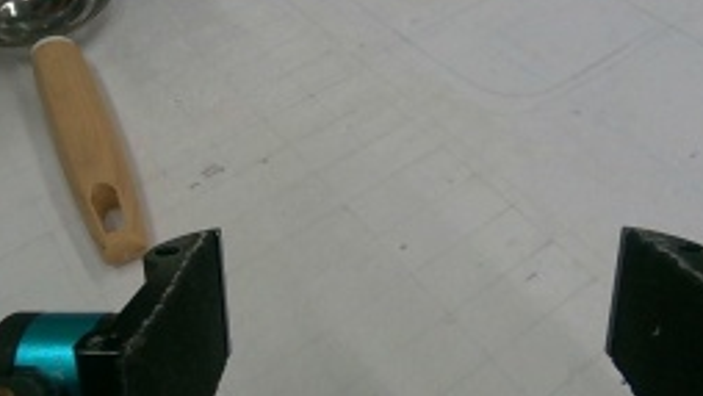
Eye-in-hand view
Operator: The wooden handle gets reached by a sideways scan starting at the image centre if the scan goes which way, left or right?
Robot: Left
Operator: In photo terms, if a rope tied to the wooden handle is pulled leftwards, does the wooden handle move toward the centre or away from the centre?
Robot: Away from the centre
